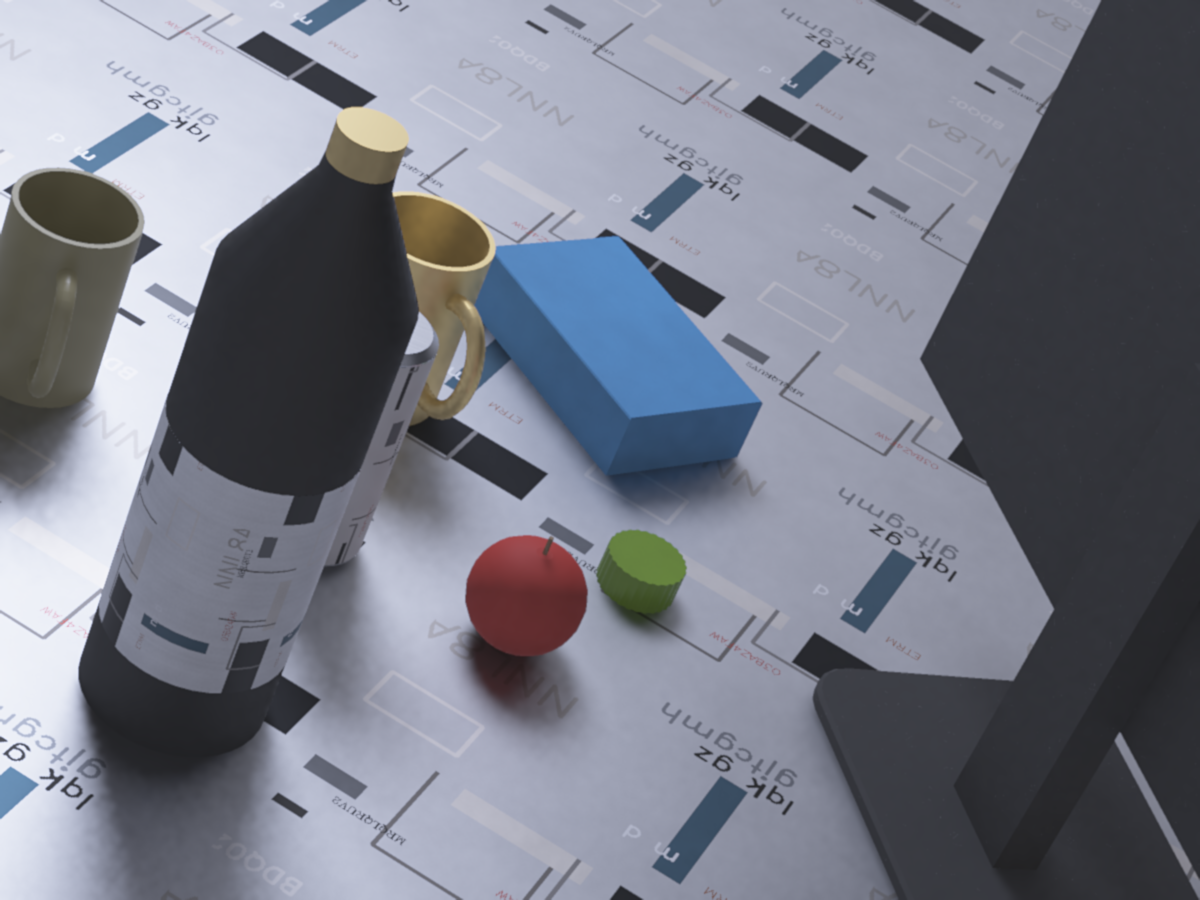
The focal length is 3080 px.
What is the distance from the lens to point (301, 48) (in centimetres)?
188.7

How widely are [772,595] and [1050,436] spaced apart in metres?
0.181

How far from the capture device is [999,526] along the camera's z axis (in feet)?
5.705

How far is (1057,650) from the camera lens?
1451 millimetres

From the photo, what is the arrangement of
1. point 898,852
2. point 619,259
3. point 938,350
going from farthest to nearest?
point 619,259 > point 938,350 > point 898,852

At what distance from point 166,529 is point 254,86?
0.585 metres

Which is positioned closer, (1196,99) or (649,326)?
(1196,99)

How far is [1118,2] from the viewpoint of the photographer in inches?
59.23

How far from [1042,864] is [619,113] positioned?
2.141ft

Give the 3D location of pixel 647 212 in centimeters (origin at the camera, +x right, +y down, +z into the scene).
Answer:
(2.9, -14.5, 187.6)

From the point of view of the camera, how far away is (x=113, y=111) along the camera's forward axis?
1759mm

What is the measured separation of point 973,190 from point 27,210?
0.749 m

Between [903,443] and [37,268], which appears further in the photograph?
[903,443]

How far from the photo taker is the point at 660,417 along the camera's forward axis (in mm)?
1636

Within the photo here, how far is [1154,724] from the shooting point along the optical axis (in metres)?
1.420

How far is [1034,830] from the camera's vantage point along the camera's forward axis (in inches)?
58.05

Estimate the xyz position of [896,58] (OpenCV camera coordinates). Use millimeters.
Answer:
(208, -274, 2158)
